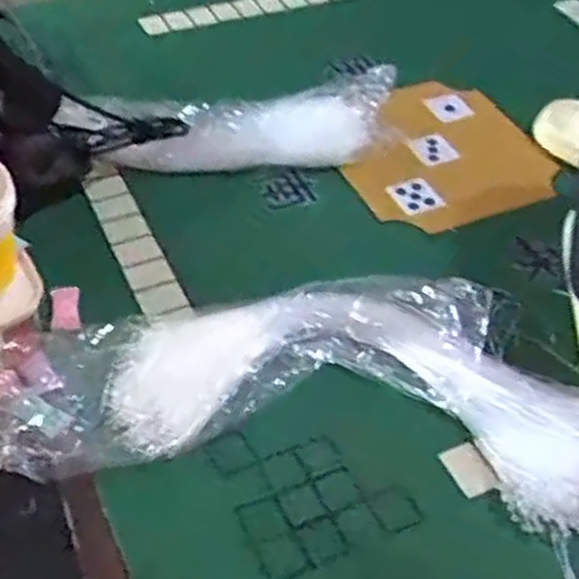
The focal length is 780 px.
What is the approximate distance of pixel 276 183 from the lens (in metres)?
0.77

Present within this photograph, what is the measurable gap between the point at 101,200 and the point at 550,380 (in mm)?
433

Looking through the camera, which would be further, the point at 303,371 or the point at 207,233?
the point at 207,233

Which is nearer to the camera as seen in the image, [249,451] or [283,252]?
[249,451]

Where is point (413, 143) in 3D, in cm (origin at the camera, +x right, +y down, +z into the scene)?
(12.8, -15.1, 82.0)

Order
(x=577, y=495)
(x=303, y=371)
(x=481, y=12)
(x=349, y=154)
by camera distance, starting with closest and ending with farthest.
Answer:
(x=577, y=495)
(x=303, y=371)
(x=349, y=154)
(x=481, y=12)

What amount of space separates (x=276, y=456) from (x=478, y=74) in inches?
32.46

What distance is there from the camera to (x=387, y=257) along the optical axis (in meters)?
0.73

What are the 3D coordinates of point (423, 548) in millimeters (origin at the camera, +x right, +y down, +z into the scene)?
(92, 179, 538)

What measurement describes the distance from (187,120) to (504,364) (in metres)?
0.39

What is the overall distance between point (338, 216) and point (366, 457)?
0.887ft

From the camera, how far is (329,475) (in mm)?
549

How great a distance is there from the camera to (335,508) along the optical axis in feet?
1.75

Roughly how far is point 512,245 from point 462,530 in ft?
0.95

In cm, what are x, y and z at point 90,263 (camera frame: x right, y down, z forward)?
(-17.5, -2.3, 68.3)

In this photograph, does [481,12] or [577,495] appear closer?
[577,495]

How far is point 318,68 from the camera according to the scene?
1.05 metres

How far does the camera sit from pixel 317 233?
0.75 m

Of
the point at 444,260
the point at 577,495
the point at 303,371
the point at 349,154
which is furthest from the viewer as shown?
the point at 349,154

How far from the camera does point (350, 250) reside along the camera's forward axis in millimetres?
737

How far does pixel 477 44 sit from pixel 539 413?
0.73 meters

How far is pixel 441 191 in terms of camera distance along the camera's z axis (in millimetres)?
785

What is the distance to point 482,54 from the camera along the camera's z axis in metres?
1.15
